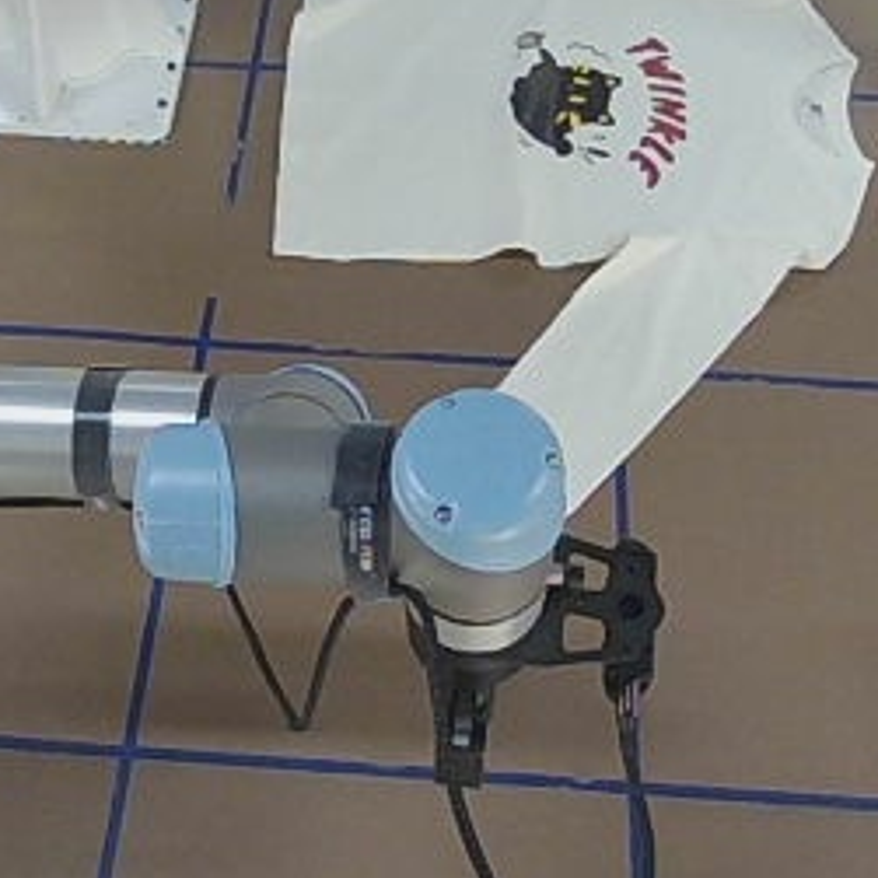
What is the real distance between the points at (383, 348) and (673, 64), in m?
0.526
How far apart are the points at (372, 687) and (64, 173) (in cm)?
66.7
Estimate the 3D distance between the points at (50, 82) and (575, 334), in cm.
62.2
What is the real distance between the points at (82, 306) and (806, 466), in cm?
70.4
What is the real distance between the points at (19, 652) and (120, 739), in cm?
11.7
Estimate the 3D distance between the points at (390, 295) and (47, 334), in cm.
33.7
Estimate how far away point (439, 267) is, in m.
1.308
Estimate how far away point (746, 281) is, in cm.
129.2
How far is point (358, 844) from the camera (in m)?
0.978
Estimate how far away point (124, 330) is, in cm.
125.9
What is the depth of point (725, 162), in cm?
138.6
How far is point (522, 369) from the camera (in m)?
1.231
